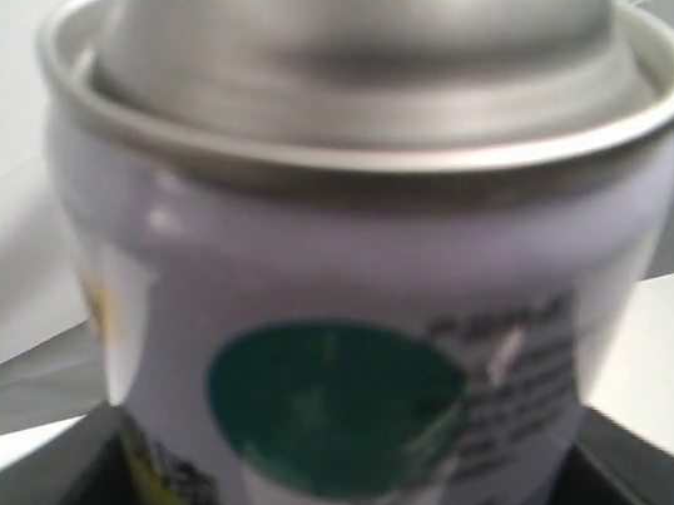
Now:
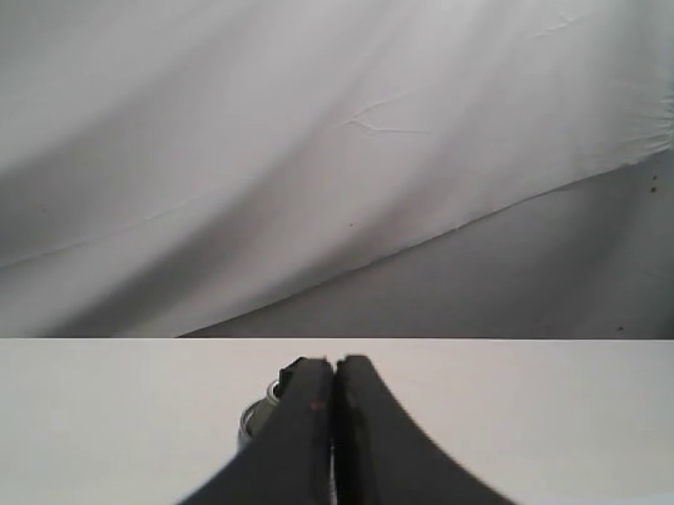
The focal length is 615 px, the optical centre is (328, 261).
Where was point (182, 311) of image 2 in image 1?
[38, 315]
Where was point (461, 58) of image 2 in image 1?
out of view
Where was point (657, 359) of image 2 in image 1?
[657, 334]
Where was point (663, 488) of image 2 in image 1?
out of view
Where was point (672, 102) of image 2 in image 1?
out of view
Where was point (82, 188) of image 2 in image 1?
out of view
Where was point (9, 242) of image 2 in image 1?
out of view
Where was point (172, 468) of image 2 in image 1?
out of view
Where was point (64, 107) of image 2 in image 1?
out of view
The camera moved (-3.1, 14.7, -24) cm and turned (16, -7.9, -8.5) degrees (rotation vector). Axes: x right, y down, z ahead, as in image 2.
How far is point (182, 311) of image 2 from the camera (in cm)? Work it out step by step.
Match in image 1: (38, 315)
Lens distortion: small
With the camera's turn undone = (38, 315) rotated by (-16, 7.9, 8.5) degrees = (106, 450)
Shift in y = 450 - 311 = 139 px
Pixels from centre = 450 - 261 = 189 px
Depth = (focal length * move down - pixels from centre * move ahead) / shift = (615 * 14.7 - 189 * (-24)) / 139 = (9040.5 - (-4536)) / 139 = 13576.5 / 139 = 97.7 cm
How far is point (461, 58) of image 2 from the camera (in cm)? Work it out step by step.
Match in image 1: out of view, so can't triangulate
Estimated depth: about 90.3 cm
